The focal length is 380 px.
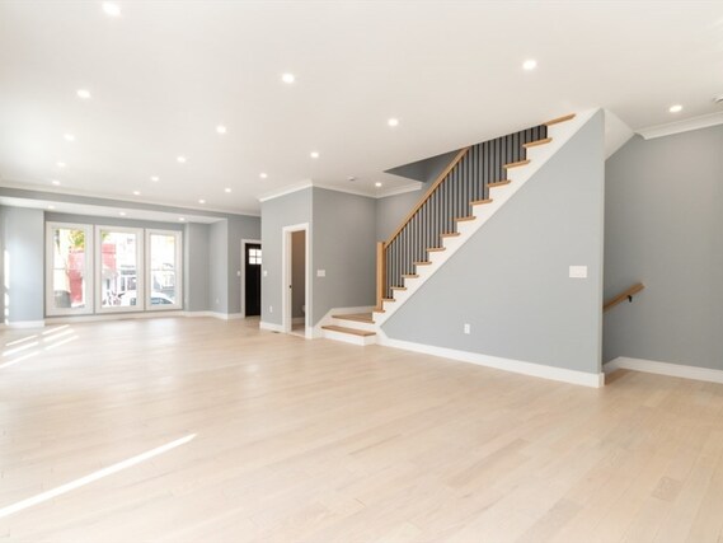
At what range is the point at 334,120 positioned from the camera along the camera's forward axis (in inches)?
175

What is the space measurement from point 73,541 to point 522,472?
233 cm

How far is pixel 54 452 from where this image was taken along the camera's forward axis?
8.41ft

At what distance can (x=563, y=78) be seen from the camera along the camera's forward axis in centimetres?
344

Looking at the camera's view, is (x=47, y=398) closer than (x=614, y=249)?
Yes

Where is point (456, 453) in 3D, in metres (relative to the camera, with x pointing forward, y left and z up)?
(2.52, -0.64, -1.22)

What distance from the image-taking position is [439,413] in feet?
10.7

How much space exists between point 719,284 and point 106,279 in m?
12.4

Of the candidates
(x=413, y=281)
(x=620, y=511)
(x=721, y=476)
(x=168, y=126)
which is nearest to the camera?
(x=620, y=511)

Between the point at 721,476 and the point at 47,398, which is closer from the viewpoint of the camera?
the point at 721,476

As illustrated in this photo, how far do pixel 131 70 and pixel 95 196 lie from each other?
20.9 feet

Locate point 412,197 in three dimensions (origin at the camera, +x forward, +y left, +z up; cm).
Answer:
(774, -105, 152)

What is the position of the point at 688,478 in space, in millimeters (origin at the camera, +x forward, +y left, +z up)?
(2200, -1927, -1221)

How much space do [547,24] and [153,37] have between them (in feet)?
9.56

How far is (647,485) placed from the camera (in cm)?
213

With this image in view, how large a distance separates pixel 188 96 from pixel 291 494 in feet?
12.2

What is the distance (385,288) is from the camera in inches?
274

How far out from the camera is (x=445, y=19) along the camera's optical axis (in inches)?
104

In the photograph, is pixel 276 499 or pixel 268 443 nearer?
pixel 276 499

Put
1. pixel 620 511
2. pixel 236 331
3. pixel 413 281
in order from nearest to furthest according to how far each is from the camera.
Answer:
pixel 620 511 < pixel 413 281 < pixel 236 331

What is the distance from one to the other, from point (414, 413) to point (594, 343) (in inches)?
87.4

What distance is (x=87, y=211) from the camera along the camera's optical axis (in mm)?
9388

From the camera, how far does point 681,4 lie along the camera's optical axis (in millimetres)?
2482
